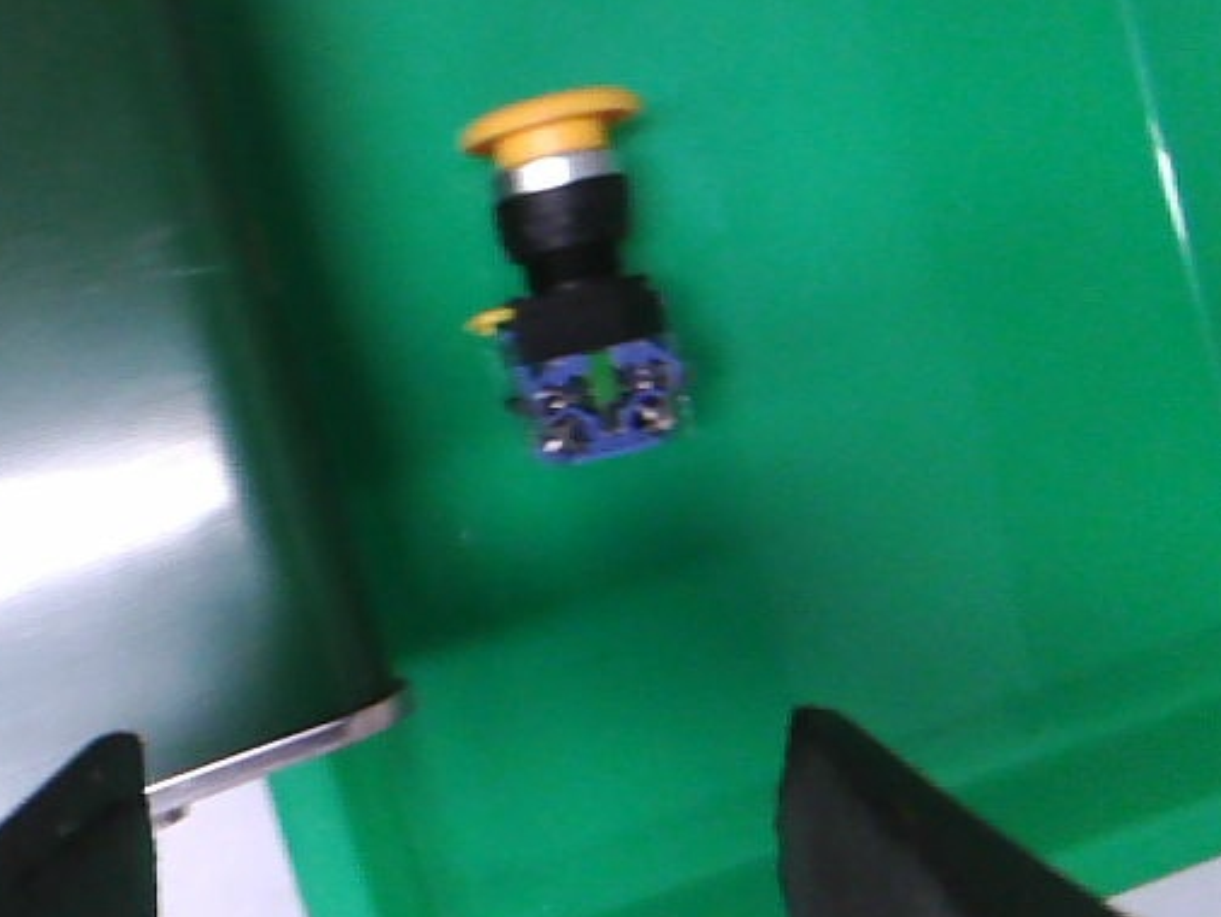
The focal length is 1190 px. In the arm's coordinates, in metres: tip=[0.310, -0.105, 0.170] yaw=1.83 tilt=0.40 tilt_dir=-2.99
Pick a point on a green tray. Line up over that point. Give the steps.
Green tray: at (930, 165)
Going straight down, the gripper lands at: (452, 650)
Offset right in the picture ~ 0.115 m
Offset up in the picture ~ 0.111 m
Picture right, in the arm's axes = (cos(yaw), sin(yaw)) = (cos(1.83), sin(1.83)) = (-0.256, 0.967)
Picture up, in the arm's axes = (-sin(yaw), cos(yaw)) = (-0.967, -0.256)
Move = offset right * picture right + offset up * picture up = 0.115 * (-0.256, 0.967) + 0.111 * (-0.967, -0.256) = (-0.137, 0.083) m
Goal = tip + move = (0.310, -0.105) + (-0.137, 0.083) = (0.173, -0.022) m
Length of the move = sqrt((-0.137)**2 + 0.083**2) = 0.160 m
Lined up already (within 0.02 m)? 0.160 >= 0.02, so no
